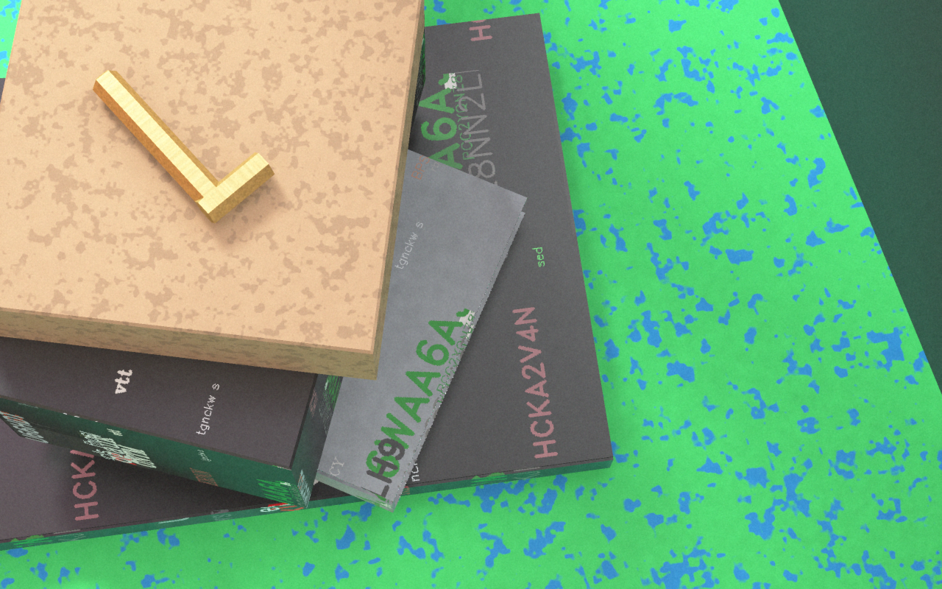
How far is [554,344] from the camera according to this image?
0.627 metres

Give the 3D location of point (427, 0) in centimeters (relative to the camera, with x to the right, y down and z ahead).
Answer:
(-1.7, -11.2, 68.1)

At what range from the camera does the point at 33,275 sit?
509 millimetres

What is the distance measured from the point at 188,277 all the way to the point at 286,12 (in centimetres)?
8.7

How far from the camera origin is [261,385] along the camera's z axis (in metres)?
0.534

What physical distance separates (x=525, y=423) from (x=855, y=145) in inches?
6.27

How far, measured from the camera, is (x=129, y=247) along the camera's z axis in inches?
20.15

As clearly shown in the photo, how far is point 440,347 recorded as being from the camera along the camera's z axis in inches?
23.96

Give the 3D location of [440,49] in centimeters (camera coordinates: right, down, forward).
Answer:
(-1.1, -9.0, 65.9)

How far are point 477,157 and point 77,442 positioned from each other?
6.96 inches

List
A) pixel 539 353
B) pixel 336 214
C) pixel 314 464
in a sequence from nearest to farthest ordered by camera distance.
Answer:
1. pixel 336 214
2. pixel 314 464
3. pixel 539 353

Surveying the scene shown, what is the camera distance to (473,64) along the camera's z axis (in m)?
0.657

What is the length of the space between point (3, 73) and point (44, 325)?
0.186 meters

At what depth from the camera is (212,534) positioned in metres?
0.621

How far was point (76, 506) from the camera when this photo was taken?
0.608 metres

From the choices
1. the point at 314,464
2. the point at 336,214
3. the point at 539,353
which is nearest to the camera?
the point at 336,214

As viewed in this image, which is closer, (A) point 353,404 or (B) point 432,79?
(A) point 353,404

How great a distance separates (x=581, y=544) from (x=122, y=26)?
0.238 meters

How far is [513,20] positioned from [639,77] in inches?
2.08

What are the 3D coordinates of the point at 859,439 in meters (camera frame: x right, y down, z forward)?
(0.139, 0.052, 0.635)

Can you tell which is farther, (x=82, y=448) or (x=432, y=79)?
(x=432, y=79)

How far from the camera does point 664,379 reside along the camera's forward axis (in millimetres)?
640
